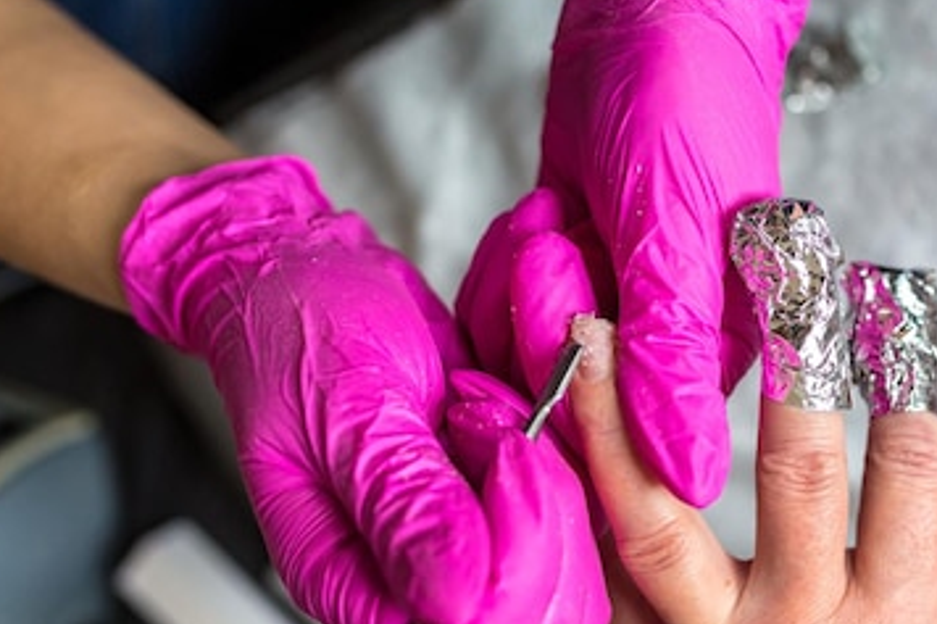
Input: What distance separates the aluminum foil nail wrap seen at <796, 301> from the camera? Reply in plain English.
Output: The camera sees the aluminum foil nail wrap seen at <796, 301> at a depth of 43.0 cm.
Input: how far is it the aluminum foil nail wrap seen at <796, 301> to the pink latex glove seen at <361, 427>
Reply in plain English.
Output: The straight-line distance between the aluminum foil nail wrap seen at <796, 301> and the pink latex glove seen at <361, 427> is 8.7 cm.
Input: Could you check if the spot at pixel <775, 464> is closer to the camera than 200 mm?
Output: no
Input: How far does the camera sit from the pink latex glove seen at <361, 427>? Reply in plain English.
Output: The pink latex glove seen at <361, 427> appears at a camera distance of 42.9 cm.
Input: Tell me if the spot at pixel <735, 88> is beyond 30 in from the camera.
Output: no
